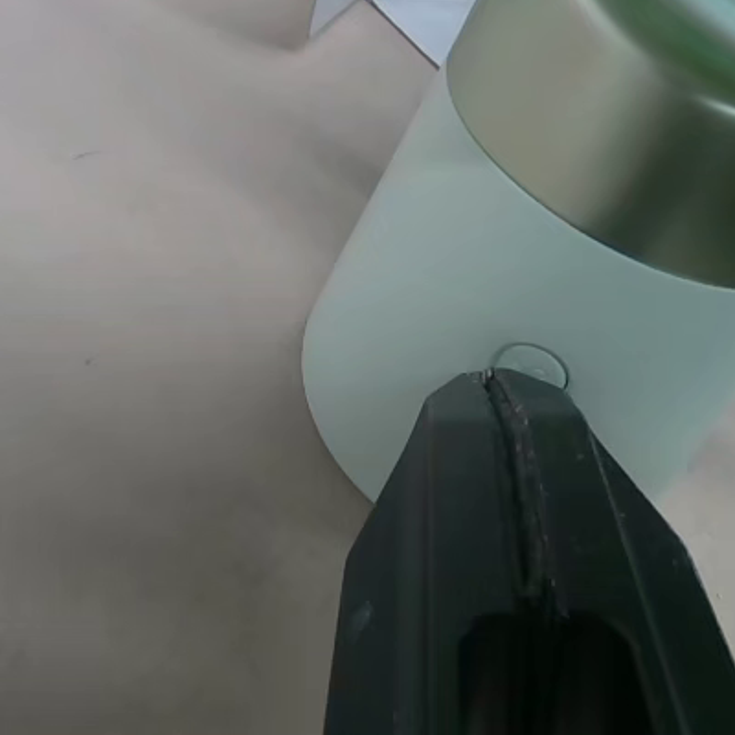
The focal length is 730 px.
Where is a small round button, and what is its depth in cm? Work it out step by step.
Position in the image: (530, 364)
Edge pixels: (496, 352), (569, 372)
Size in the image = √((569 - 496)² + (372 - 352)²) = 76 px
Actual size ≈ 1.0 cm
Distance from the camera = focal length · actual size / size in the image = 730 · 1.0 / 76 = 9.6 cm
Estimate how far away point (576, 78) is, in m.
0.085
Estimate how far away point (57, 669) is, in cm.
9.2
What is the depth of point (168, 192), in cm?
15.5
